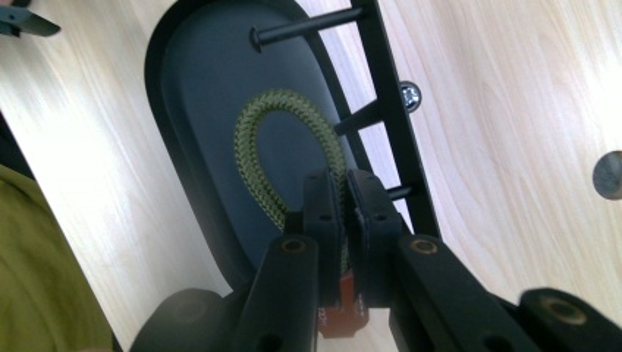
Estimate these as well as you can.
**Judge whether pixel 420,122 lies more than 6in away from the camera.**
Yes.

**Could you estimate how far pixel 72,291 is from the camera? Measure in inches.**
13.3

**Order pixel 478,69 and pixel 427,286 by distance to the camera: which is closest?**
pixel 427,286

